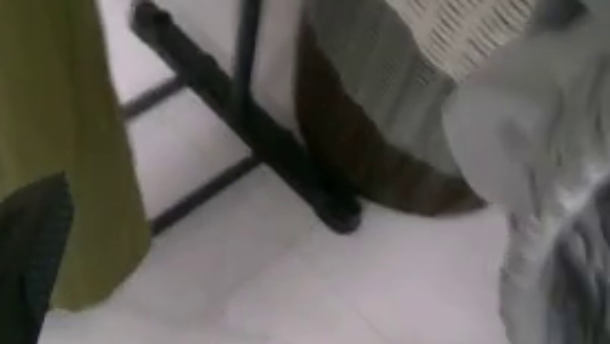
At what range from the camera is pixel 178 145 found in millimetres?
860

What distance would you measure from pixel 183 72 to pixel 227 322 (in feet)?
1.050

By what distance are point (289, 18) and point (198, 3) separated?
154 millimetres

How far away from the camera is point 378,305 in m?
0.813

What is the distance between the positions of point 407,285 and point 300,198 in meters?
0.162

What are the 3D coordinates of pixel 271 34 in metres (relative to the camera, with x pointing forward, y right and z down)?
(0.897, -0.041, -0.168)

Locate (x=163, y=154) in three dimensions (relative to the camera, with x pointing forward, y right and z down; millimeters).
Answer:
(848, -167, -21)

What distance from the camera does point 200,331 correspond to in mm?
762

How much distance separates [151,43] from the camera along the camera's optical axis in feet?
3.008

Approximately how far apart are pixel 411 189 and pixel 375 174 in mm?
44

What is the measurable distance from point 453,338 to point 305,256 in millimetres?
191

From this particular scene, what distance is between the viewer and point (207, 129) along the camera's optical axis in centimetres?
88.2

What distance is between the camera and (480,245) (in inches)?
34.31

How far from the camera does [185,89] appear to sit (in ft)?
2.961

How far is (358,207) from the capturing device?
0.856 meters

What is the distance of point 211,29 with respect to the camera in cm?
96.6

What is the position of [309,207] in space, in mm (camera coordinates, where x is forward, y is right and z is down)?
(863, 5, 43)
